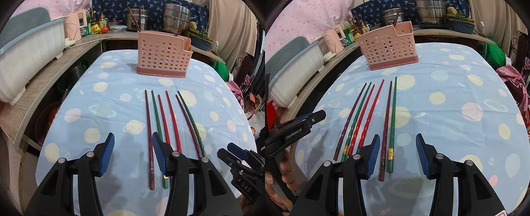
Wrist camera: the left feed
- Identify the one closer to the camera: the pink perforated utensil holder at (163, 55) or the point at (153, 35).
- the point at (153, 35)
- The tomato at (104, 29) — depth? No need to be exact. Write numbers in words.
- seventy-four centimetres
- What's the distance from my viewpoint to the blue planet-print tablecloth at (102, 99)? No need to be exact. Write numbers in words.
- twenty-six centimetres
- I need the actual distance from the tomato at (104, 29) to the pink perforated utensil holder at (163, 55), not the on-screen one. No need to be exact. Write numbers in words.
- eighty-two centimetres
- From the camera, how far is the point at (130, 87)? No need to be exact. Write numbers in words.
- twenty-nine centimetres
